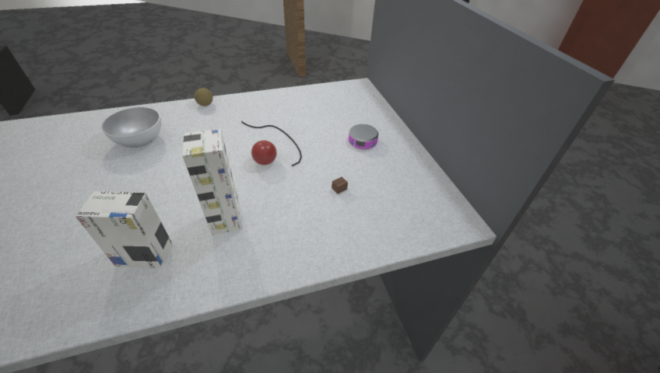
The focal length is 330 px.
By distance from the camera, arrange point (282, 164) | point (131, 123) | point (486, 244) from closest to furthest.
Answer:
point (486, 244) → point (282, 164) → point (131, 123)

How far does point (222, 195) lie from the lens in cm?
63.4

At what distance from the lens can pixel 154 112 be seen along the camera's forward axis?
93.6cm

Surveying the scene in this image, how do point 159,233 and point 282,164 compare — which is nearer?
point 159,233

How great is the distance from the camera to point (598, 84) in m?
0.464

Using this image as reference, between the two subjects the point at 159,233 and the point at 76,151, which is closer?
the point at 159,233

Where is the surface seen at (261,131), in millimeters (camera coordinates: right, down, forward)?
(-206, -164, 980)

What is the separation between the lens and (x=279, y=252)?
0.678 m

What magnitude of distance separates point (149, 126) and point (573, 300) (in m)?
1.839

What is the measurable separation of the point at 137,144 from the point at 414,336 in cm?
116.7

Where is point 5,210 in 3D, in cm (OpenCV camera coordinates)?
(-73.2, 5.3, 73.9)

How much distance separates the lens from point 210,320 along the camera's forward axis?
1367 millimetres

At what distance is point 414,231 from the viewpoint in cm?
72.7

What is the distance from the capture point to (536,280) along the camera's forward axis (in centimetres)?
154.2

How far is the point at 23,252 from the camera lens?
2.169 ft

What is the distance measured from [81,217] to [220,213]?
226 mm

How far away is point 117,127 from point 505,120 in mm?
982
